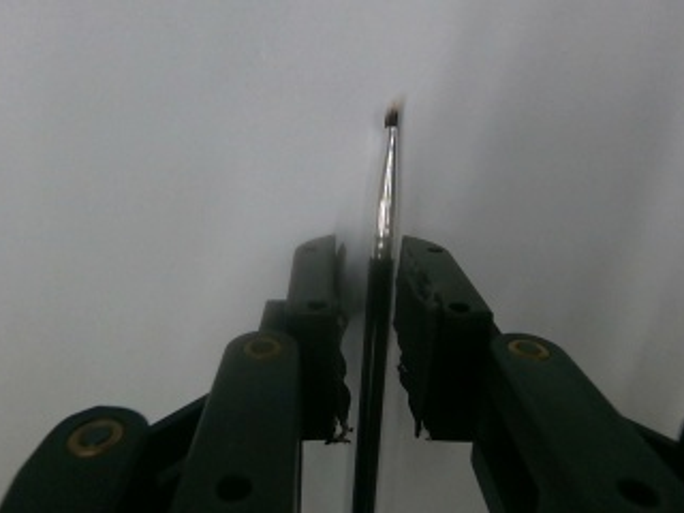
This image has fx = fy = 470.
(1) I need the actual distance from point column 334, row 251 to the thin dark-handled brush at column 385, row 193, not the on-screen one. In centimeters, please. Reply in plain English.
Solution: Straight-line distance, point column 334, row 251 to the thin dark-handled brush at column 385, row 193: 2.0 cm.
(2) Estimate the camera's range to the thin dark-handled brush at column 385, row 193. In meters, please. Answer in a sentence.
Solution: In camera coordinates, the thin dark-handled brush at column 385, row 193 has a depth of 0.114 m.
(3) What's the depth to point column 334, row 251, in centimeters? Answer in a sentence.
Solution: In camera coordinates, point column 334, row 251 has a depth of 10.6 cm.
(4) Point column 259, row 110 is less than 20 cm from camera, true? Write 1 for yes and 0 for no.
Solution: 1
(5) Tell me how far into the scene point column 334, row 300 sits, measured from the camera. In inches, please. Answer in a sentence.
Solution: Point column 334, row 300 sits 3.0 in from the camera.
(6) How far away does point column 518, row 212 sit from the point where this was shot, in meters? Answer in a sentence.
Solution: In camera coordinates, point column 518, row 212 has a depth of 0.116 m.
